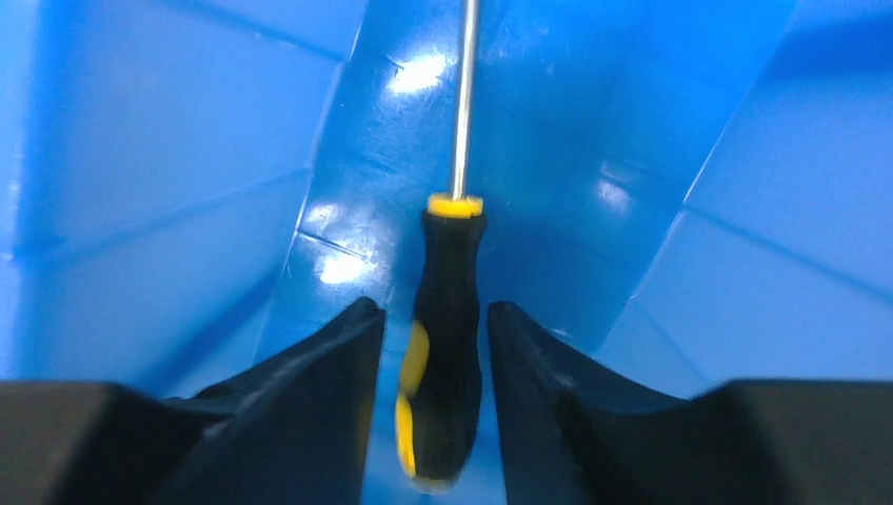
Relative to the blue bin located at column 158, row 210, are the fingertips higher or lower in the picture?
Lower
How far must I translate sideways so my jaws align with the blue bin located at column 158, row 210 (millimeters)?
Left 49 millimeters
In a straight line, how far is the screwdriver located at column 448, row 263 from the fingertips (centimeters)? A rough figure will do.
2 centimeters
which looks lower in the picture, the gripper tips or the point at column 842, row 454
The point at column 842, row 454
